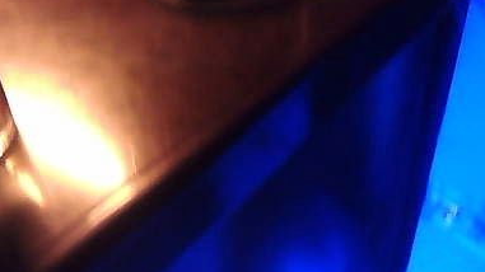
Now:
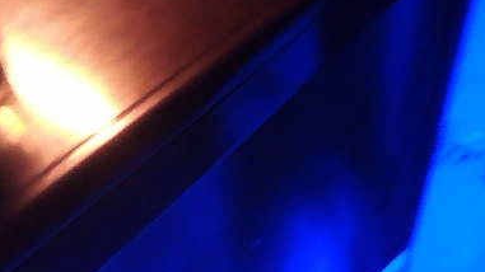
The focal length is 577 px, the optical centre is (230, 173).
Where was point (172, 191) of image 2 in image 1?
[173, 254]
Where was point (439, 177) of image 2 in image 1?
[422, 229]
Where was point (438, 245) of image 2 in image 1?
out of view
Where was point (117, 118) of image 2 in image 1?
[123, 189]
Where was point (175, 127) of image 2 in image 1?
[176, 196]
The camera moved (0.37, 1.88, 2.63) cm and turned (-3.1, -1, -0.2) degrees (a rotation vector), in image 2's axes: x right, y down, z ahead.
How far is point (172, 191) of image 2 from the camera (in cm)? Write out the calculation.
Match in image 1: (173, 254)
Lens distortion: small
Without the rotation = (173, 254) rotated by (3.1, 1, 0.2) degrees = (183, 222)
Disparity in y = 222 − 191 = 31 px
Pixels from centre = 222 − 173 = 49 px
Depth = (focal length × move down − pixels from centre × move ahead) / disparity = (577 × 1.88 − 49 × 2.63) / 31 = (1084.76 − 128.87) / 31 = 955.89 / 31 = 30.8 cm
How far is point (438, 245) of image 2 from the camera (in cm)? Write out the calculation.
Match in image 1: out of view, so can't triangulate
Depth ≈ 52.9 cm
